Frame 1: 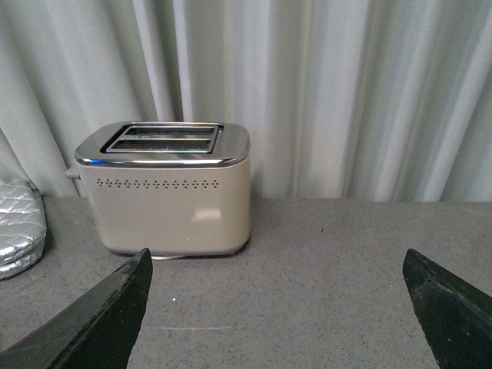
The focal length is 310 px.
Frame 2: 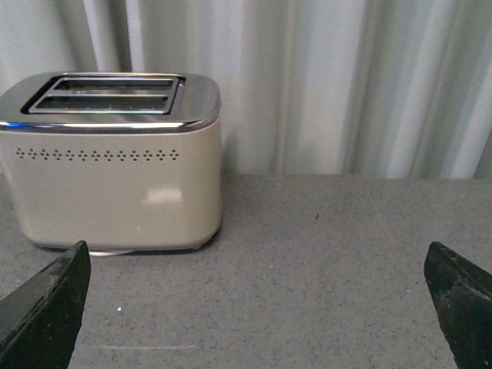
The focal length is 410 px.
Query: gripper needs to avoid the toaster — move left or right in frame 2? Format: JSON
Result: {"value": "right"}
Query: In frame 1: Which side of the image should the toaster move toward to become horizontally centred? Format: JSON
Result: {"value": "right"}
